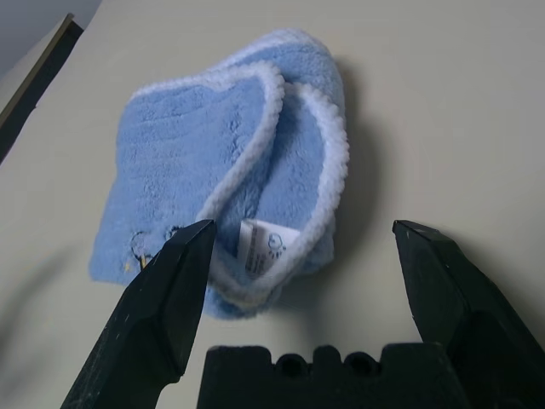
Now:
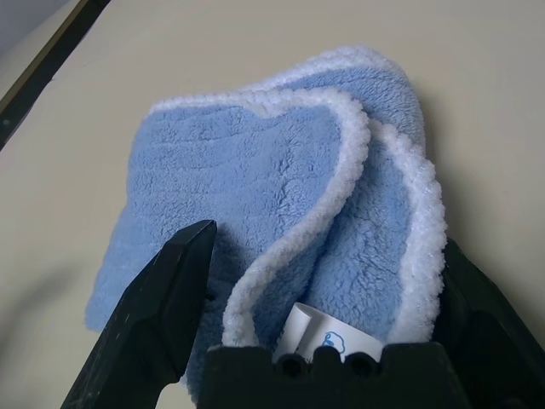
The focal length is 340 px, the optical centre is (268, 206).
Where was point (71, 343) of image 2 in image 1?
[73, 309]
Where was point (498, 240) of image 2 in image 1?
[398, 159]
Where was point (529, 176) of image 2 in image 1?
[418, 112]
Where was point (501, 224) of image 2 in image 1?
[400, 147]
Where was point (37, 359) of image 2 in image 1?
[44, 328]
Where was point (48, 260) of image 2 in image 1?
[46, 247]
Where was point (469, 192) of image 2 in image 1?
[380, 130]
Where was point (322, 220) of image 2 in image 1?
[264, 151]
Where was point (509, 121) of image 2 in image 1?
[407, 75]
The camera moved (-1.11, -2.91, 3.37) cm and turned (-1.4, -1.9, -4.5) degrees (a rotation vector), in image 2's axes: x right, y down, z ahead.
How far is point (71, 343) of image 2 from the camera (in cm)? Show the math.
Same point in image 1: (73, 309)
Lens distortion: small
Corrected for the turn = (73, 309) rotated by (1.4, 1.9, 4.5) degrees = (82, 283)
Parallax in y = 283 - 343 = -60 px
Pixels from centre = 283 - 206 = 77 px
Depth = (focal length · move down - pixels from centre · move ahead) / parallax = (340 · (-2.91) - 77 · 3.37) / (-60) = (-989.4 - 259.49) / (-60) = -1248.89 / (-60) = 20.8 cm
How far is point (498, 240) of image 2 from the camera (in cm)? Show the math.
Same point in image 1: (398, 159)
Lens distortion: small
Corrected for the turn = (398, 159) rotated by (1.4, 1.9, 4.5) degrees = (415, 161)
Parallax in x = 415 - 498 = -83 px
Pixels from centre = 415 - 268 = 147 px
Depth = (focal length · move right - pixels from centre · move ahead) / parallax = (340 · (-1.11) - 147 · 3.37) / (-83) = (-377.4 - 495.39) / (-83) = -872.79 / (-83) = 10.5 cm
